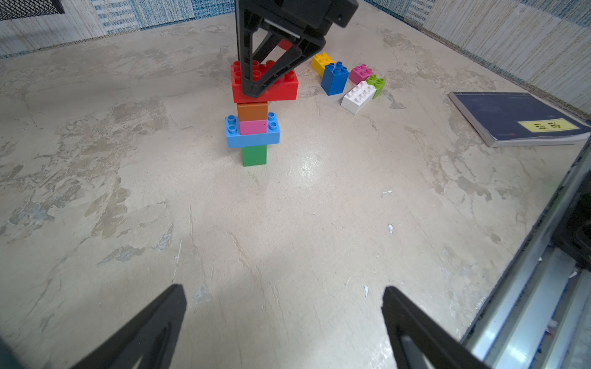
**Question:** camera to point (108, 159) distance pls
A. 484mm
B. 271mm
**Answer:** B.

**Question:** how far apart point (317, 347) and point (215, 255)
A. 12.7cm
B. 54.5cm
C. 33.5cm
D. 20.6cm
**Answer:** A.

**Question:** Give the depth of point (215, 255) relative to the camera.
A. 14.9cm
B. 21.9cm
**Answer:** B.

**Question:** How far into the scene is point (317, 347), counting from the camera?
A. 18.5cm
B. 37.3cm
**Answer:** A.

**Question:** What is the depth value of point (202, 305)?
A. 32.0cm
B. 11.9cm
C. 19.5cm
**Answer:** C.

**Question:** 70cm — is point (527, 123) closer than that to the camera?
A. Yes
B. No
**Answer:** A.

